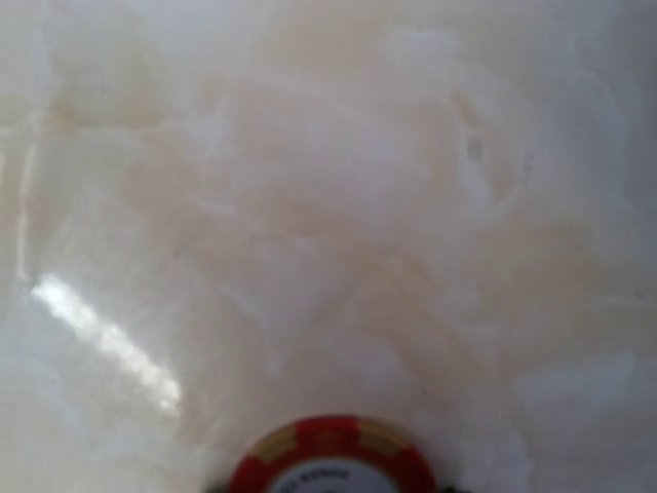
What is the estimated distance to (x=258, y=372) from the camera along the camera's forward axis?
3.46 inches

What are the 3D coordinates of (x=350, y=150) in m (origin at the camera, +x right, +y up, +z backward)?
(0.004, 0.015, -0.081)

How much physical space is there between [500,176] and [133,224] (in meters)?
0.060

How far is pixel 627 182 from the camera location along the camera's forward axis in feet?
0.269

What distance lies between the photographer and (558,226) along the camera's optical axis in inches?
3.28

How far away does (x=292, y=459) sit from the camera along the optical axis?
3.49 inches

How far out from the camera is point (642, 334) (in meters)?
0.087

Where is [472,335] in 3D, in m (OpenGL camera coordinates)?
(0.025, -0.015, -0.087)

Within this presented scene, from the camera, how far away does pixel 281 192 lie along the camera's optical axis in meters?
0.082

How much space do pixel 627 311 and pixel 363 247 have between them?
1.97 inches

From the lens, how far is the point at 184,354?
87 millimetres

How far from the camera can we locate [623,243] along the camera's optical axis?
84 mm

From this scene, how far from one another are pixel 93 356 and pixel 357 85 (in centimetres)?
6.4

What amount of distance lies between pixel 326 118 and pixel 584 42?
4.5cm

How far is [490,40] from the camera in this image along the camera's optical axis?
77mm

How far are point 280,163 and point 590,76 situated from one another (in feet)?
0.174

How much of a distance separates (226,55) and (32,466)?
86mm

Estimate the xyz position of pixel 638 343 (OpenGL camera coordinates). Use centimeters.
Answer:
(5.8, -1.8, -8.8)
